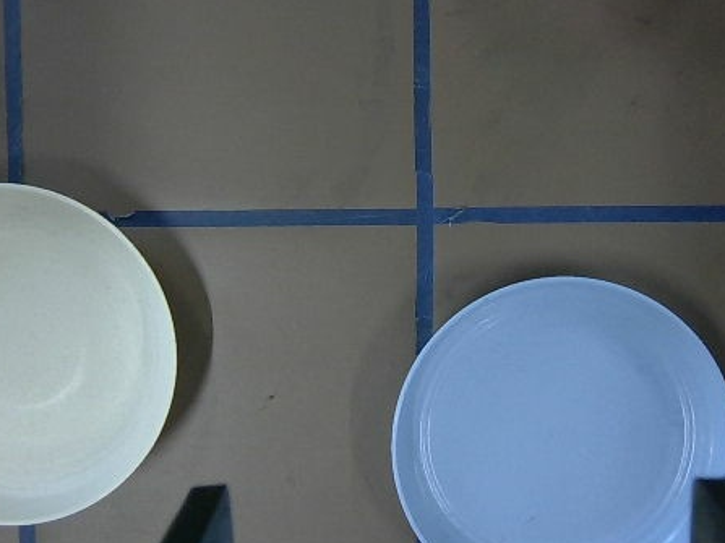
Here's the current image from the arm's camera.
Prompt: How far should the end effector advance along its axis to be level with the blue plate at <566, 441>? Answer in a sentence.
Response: Projected onto the approach axis, the distance from the fingertips to the blue plate at <566, 441> comes to 29.1 centimeters.

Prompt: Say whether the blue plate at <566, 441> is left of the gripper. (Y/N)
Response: N

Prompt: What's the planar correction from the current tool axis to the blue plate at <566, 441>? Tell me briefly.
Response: Go 8.9 centimeters right and 10.6 centimeters down.

